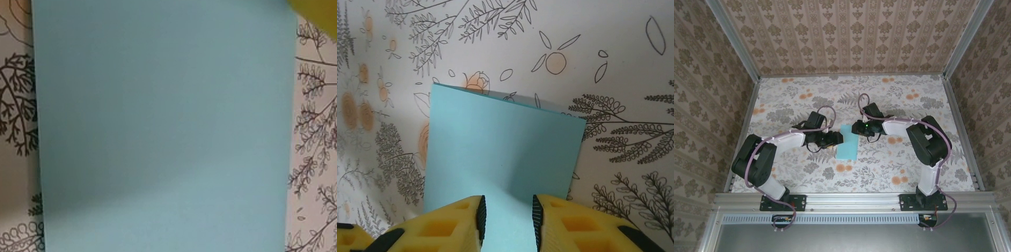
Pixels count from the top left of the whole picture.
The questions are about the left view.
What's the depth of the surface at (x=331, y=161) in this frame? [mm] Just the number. 197
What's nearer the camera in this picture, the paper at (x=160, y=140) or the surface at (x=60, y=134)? surface at (x=60, y=134)
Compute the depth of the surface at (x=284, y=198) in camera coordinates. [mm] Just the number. 178
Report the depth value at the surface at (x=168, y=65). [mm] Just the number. 133
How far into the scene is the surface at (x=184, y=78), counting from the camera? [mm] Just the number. 138
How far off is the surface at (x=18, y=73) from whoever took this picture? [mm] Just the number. 105
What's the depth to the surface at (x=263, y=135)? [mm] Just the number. 164
